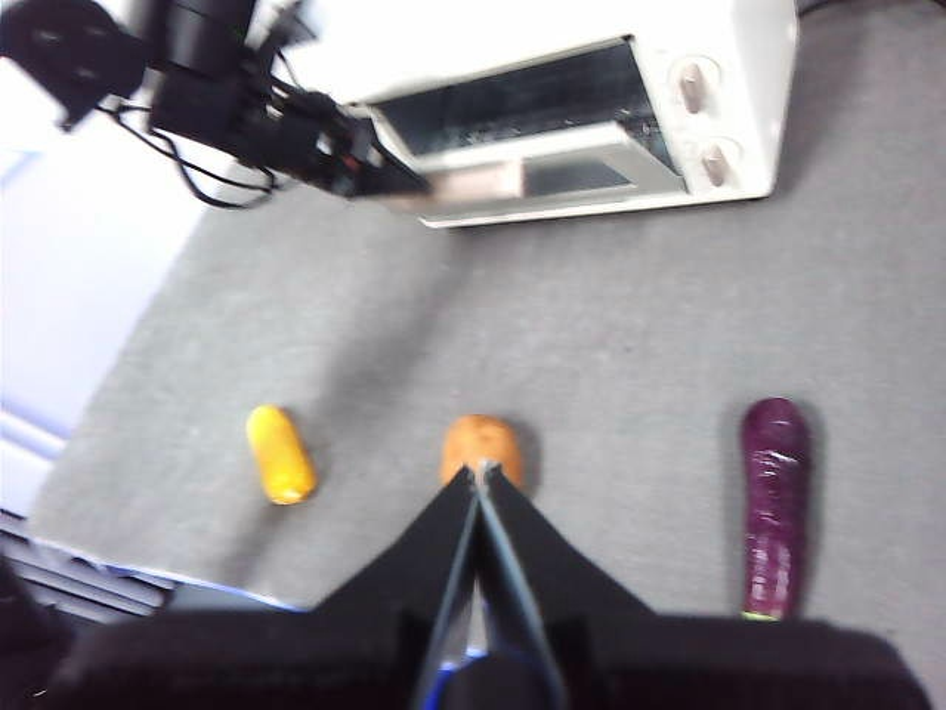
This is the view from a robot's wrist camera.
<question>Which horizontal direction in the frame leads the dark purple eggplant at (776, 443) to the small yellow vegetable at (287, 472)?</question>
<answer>Left.</answer>
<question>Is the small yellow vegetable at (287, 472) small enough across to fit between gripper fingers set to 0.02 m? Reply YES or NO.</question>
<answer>NO.</answer>
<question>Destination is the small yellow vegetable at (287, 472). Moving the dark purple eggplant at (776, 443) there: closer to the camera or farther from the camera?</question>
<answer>Farther.</answer>
